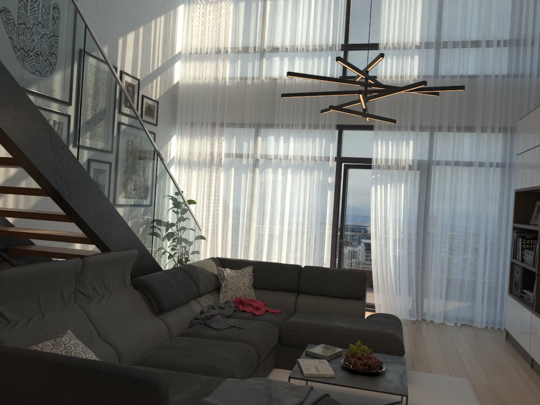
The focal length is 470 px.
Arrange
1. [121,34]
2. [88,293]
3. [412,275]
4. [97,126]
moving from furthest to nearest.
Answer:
[412,275]
[121,34]
[97,126]
[88,293]

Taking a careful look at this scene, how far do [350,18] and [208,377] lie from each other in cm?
540

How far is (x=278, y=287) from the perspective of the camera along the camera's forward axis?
4.62 m

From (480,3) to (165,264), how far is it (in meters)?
4.95

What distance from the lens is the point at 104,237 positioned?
331 centimetres

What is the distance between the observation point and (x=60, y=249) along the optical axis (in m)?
4.05

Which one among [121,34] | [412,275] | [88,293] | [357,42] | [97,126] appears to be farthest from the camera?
[357,42]

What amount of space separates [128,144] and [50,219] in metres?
0.79

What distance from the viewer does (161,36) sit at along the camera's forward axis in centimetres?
632

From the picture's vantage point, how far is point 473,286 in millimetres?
5785

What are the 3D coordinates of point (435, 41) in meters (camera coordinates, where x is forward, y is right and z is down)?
(5.84, 2.07, -2.01)

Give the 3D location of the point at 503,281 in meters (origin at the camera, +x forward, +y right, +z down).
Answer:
(5.66, 2.82, 0.96)

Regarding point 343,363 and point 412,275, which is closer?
point 343,363

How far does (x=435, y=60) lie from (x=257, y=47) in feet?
7.73

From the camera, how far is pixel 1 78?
238 centimetres

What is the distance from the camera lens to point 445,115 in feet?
19.0

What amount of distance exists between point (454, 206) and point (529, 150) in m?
1.22

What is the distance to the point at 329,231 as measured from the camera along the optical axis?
20.2ft

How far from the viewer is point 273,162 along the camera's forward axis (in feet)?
20.9

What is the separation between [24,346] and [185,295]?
1565mm

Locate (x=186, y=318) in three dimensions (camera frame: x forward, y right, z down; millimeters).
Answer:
(3702, -662, 916)
